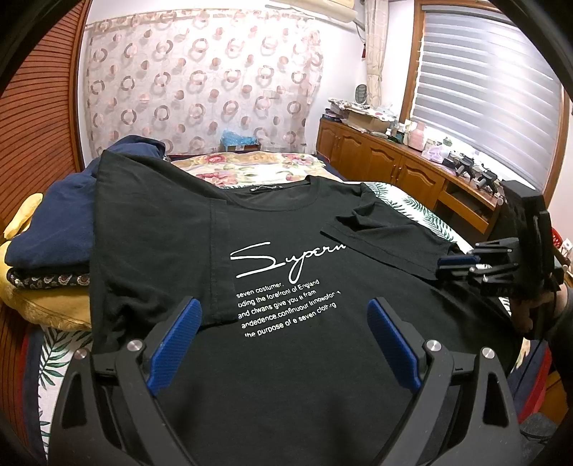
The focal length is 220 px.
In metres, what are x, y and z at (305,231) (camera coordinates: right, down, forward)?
(0.028, -0.010, 0.299)

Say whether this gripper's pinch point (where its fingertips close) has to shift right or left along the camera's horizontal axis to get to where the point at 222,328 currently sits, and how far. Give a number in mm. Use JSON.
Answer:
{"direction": "left", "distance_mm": 52}

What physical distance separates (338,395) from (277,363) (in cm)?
5.5

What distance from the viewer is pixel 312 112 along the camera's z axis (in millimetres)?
2018

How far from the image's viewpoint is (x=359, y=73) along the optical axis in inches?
71.98

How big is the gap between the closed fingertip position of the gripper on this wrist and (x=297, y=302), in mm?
77

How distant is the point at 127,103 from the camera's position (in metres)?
1.26

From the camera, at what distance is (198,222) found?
0.820 feet

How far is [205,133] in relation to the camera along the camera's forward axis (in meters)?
1.76

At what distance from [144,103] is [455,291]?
220.2cm

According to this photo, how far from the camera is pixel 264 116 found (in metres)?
1.87

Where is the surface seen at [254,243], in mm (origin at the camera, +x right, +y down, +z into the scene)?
(-36, 7, 261)

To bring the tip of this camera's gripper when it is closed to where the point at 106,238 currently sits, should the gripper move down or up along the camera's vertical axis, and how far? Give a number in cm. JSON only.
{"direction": "up", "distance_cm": 3.5}

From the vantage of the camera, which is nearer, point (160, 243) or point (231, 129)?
point (160, 243)

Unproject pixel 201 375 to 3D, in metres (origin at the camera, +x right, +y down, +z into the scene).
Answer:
(-0.061, 0.100, 0.130)

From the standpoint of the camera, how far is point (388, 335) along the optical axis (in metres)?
0.08

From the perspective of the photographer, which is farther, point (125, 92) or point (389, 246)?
point (125, 92)

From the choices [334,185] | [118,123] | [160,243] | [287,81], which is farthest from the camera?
[287,81]

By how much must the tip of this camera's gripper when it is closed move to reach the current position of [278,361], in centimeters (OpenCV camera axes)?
(-0.5, 6.1, 2.1)

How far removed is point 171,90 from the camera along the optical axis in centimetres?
139.1

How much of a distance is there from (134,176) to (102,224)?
3.60 inches

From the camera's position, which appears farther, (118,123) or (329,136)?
(329,136)

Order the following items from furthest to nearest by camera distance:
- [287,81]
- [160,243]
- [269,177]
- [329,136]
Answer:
[329,136] → [287,81] → [269,177] → [160,243]

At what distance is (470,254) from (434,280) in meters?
0.06

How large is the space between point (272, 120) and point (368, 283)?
207.0 centimetres

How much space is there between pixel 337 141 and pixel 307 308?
207.5 centimetres

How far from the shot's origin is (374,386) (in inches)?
5.33
